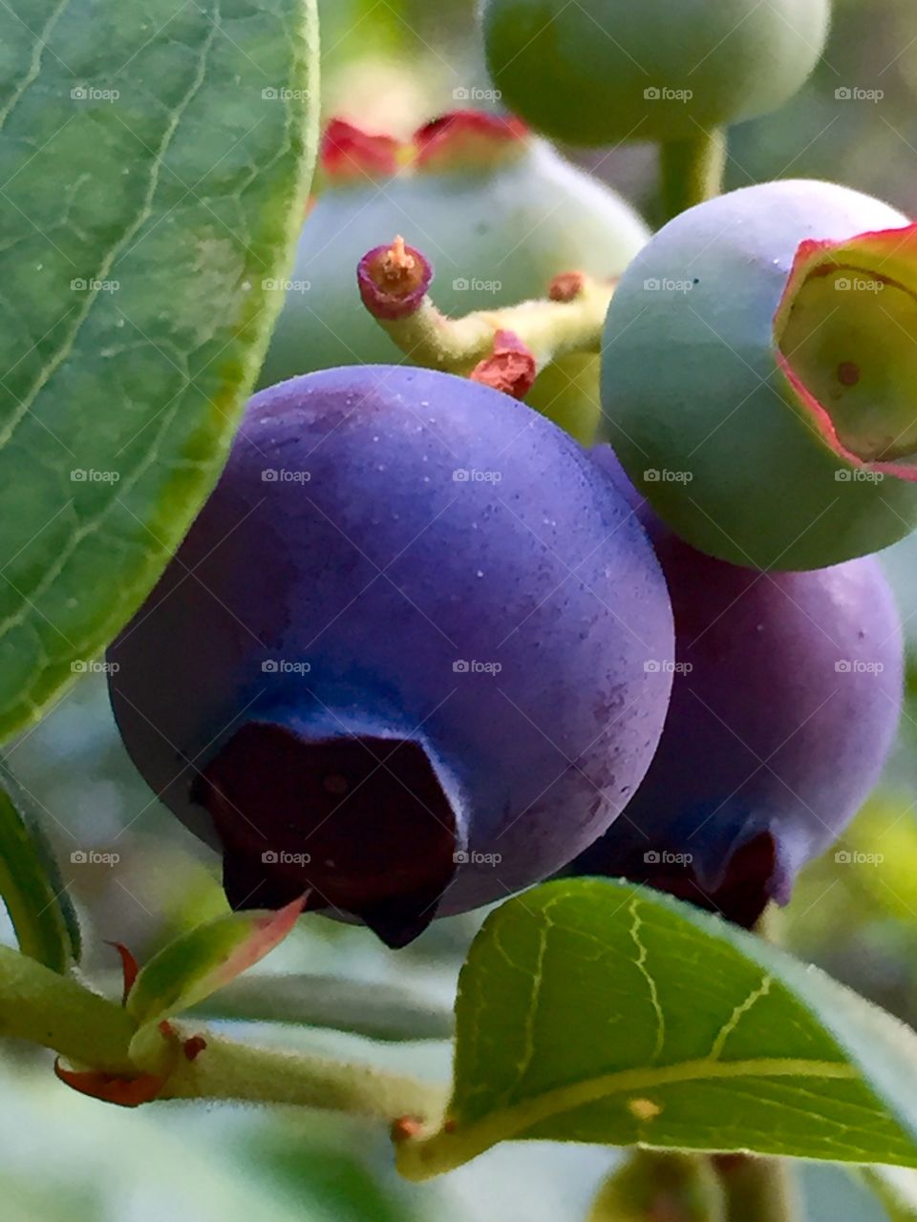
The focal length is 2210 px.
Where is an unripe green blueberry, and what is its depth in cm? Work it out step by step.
Location: (465, 240)
Edge pixels: (296, 258), (645, 225)
Apparent size = sqrt((645 - 296)^2 + (258 - 225)^2) = 351 px
Actual size: about 1.2 cm
Distance from the camera = focal length * actual size / apparent size = 2210 * 1.2 / 351 = 7.6 cm
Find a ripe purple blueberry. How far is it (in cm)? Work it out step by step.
Location: (398, 649)
Edge pixels: (266, 903), (521, 405)
Apparent size = sqrt((521 - 266)^2 + (903 - 405)^2) = 559 px
Actual size: about 1.3 cm
Distance from the camera = focal length * actual size / apparent size = 2210 * 1.3 / 559 = 5.1 cm
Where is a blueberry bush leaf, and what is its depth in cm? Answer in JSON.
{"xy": [205, 960], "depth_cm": 5.3}
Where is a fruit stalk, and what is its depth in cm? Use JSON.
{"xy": [477, 330], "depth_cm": 6.1}
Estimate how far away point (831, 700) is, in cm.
6.4
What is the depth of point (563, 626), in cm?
5.2
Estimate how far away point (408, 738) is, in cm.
5.0
